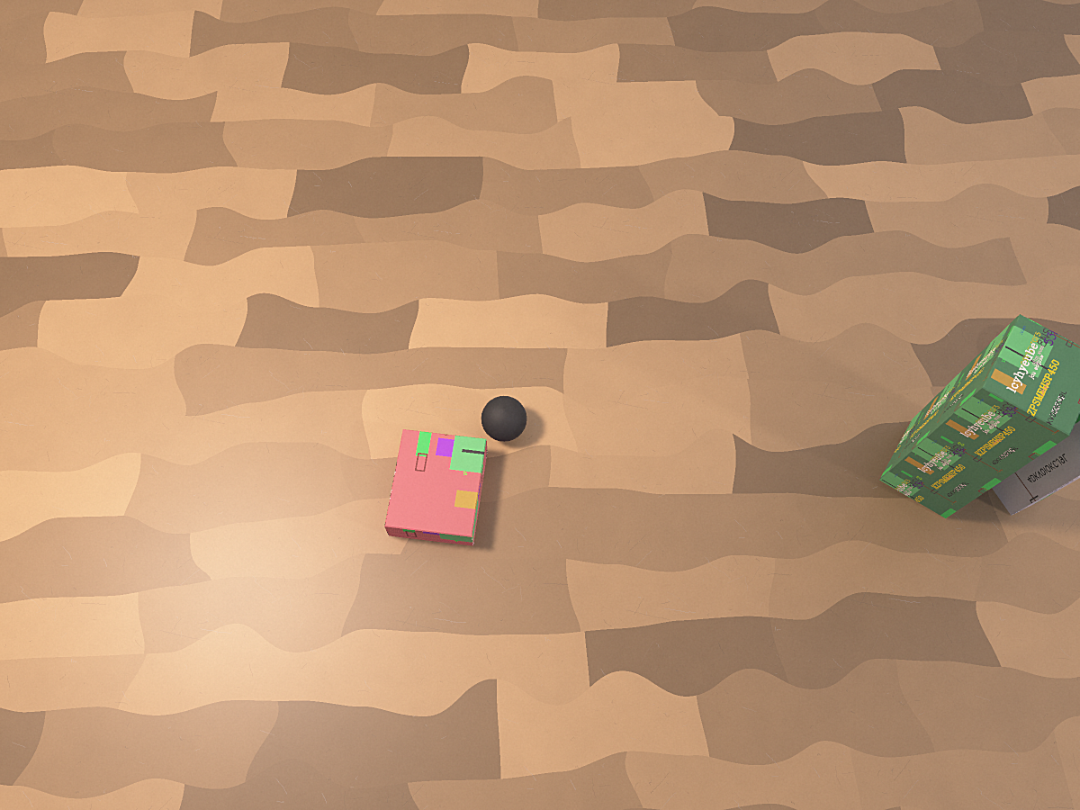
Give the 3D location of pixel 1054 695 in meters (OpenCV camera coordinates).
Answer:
(0.411, 0.232, 0.733)

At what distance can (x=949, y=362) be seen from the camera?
2.790 ft

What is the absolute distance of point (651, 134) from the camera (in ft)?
3.113

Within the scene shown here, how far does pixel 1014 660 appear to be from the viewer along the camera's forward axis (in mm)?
743

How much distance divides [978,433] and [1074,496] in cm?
20.8

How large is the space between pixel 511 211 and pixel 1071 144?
0.591 meters

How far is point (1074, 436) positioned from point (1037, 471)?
61 millimetres

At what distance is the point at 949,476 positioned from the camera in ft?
2.408

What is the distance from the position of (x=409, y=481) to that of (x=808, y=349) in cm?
38.8

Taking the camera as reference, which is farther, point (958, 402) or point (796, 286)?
point (796, 286)

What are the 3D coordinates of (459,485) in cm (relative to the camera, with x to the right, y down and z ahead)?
(-6.7, 6.7, 76.1)

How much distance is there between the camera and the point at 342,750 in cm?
70.4

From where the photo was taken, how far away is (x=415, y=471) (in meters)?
0.765

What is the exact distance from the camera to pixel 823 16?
40.18 inches

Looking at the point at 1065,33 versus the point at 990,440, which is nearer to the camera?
the point at 990,440

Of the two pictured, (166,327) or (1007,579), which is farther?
(166,327)

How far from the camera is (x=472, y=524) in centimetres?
74.8
